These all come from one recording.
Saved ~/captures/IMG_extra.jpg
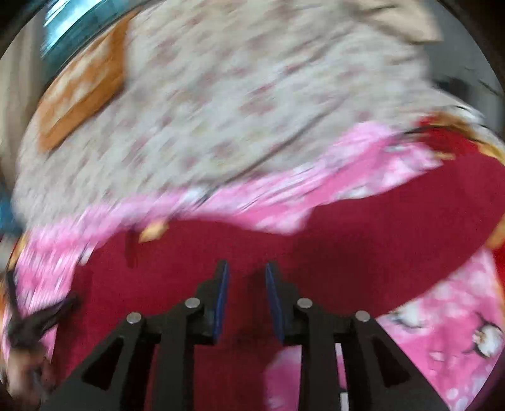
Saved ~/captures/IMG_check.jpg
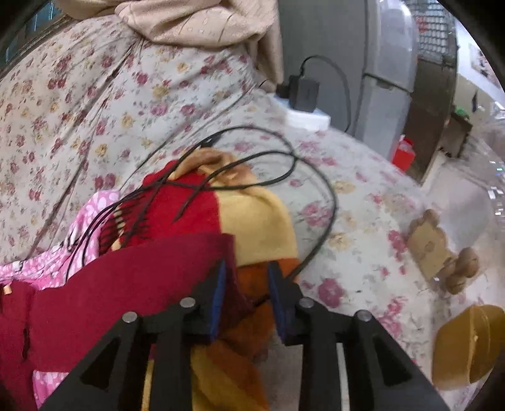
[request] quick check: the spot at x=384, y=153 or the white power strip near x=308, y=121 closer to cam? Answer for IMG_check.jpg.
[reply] The white power strip near x=308, y=121
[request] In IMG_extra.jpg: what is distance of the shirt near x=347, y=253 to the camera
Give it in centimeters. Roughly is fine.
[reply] 17cm
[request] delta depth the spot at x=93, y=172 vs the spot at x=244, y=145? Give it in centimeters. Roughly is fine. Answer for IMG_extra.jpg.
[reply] 5cm
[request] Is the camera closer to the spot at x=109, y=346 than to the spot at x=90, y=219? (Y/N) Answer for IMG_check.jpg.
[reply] Y
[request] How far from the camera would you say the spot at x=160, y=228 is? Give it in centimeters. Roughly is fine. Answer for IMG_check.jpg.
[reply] 16cm
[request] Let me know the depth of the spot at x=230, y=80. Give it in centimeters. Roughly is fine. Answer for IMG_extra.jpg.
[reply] 29cm
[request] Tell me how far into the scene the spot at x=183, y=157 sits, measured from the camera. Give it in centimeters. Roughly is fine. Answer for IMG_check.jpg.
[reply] 23cm
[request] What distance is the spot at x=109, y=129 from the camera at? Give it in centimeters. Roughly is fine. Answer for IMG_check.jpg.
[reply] 25cm
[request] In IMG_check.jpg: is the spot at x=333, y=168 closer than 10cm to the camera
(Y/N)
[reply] N
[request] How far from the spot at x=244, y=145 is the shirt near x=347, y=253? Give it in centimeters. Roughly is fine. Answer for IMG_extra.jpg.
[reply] 23cm
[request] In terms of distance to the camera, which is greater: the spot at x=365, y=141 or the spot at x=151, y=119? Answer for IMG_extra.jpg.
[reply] The spot at x=151, y=119
